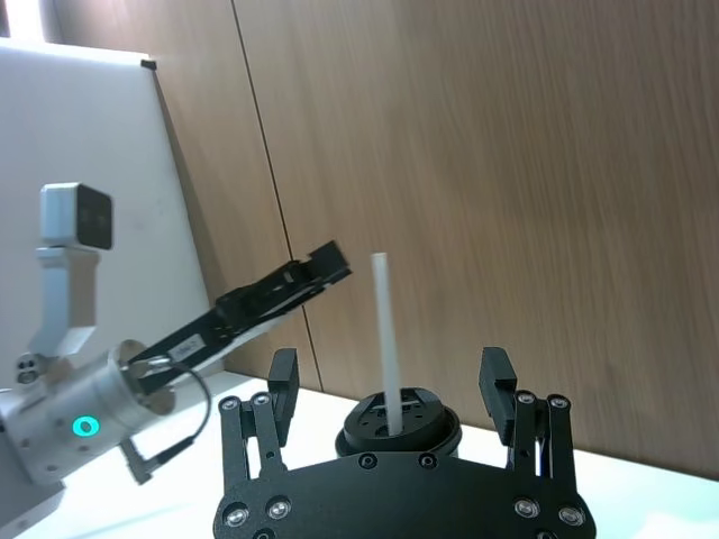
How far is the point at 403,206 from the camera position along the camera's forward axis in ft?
1.57

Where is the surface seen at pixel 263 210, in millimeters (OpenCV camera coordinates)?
(-150, -90, 676)

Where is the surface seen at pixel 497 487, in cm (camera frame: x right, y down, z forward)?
(3.3, 5.3, 10.7)

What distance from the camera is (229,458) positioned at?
0.13 metres

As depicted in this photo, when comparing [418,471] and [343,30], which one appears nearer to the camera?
[418,471]

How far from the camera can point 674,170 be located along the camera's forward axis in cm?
29.6

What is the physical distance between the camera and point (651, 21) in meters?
0.28

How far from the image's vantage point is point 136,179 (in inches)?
30.94

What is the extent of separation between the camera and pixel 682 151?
29.1cm

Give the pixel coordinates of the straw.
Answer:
[384,326]

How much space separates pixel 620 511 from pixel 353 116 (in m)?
0.44

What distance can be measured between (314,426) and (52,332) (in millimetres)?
364

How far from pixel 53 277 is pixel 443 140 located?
0.34 meters

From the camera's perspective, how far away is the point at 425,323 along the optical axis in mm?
501

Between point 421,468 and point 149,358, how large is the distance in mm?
234

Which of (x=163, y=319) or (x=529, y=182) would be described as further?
(x=163, y=319)

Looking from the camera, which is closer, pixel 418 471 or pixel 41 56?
pixel 418 471

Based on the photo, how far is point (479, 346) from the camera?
1.490 feet
